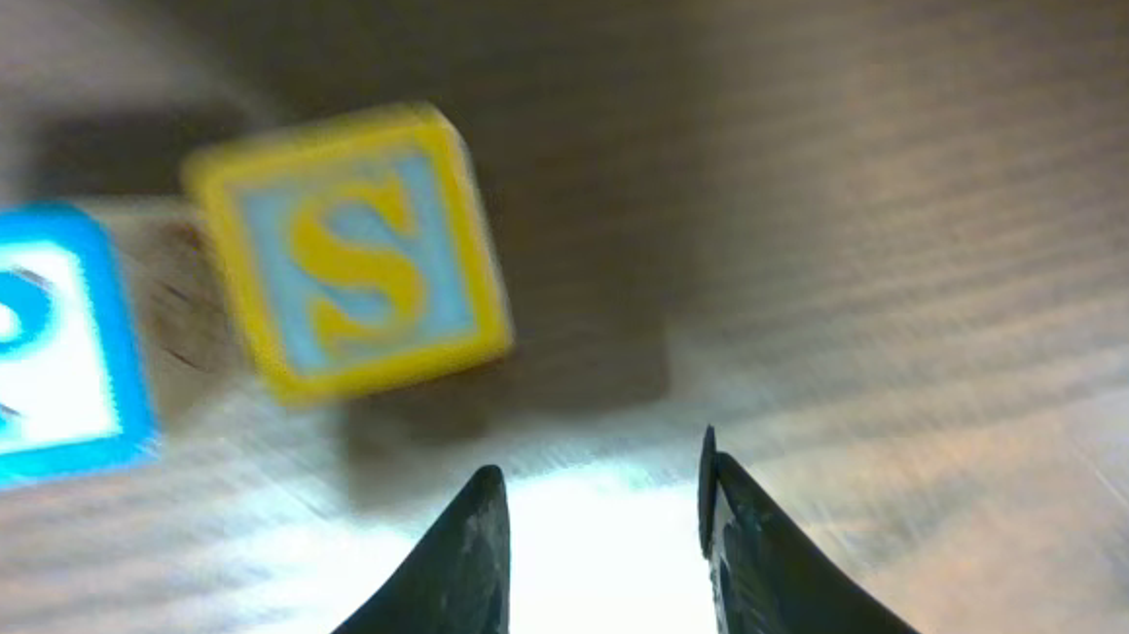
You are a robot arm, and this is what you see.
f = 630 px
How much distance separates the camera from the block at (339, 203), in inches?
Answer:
2.9 inches.
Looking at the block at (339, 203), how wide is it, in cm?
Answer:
Approximately 3.1 centimetres.
